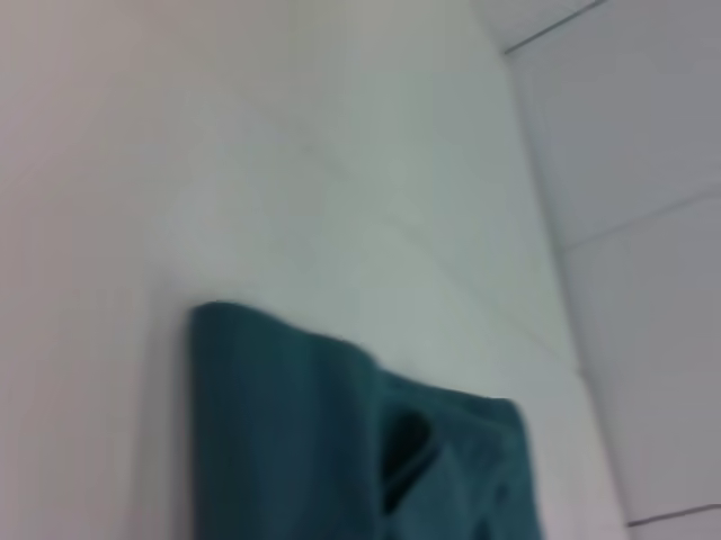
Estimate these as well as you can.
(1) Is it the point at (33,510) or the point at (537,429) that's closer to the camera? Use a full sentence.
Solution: In this photo, of the point at (33,510) and the point at (537,429), the one closer to the camera is the point at (33,510).
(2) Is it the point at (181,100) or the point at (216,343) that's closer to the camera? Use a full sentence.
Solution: In this photo, of the point at (181,100) and the point at (216,343), the one closer to the camera is the point at (216,343).
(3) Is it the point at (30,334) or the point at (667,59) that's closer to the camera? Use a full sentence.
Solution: In this photo, of the point at (30,334) and the point at (667,59), the one closer to the camera is the point at (30,334).
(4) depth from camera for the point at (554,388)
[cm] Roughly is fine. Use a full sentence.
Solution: The camera is separated from the point at (554,388) by 77 centimetres.
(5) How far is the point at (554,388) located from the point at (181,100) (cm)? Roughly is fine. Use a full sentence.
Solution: A string stretched from the point at (554,388) to the point at (181,100) would measure 56 centimetres.
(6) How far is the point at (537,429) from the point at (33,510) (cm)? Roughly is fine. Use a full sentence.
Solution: The estimated distance from the point at (33,510) to the point at (537,429) is 54 centimetres.
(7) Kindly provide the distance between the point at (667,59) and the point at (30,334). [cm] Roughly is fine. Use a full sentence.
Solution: The distance from the point at (667,59) to the point at (30,334) is 102 centimetres.
